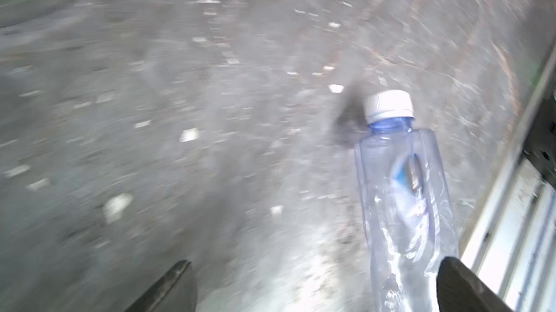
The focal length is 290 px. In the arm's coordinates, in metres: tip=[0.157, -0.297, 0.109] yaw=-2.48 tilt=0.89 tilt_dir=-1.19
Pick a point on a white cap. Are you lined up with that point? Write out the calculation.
White cap: pixel (387, 105)
Going straight down, the gripper lands at: (262, 260)
Error right in the picture ≈ 0.071 m
Error up in the picture ≈ 0.091 m
Picture right, in the arm's axes = (cos(yaw), sin(yaw)) = (cos(-2.48), sin(-2.48)) = (-0.789, -0.614)
Picture up, in the arm's axes = (-sin(yaw), cos(yaw)) = (0.614, -0.789)
Move = error right × picture right + error up × picture up = 0.071 × (-0.789, -0.614) + 0.091 × (0.614, -0.789) = (0.000, -0.115) m
Goal = tip + move = (0.157, -0.297) + (0.000, -0.115) = (0.157, -0.412) m
Distance to move = √(0.000² + (-0.115)²) = 0.115 m
Lined up (within 0.02 m)? 0.115 ≥ 0.02, so no
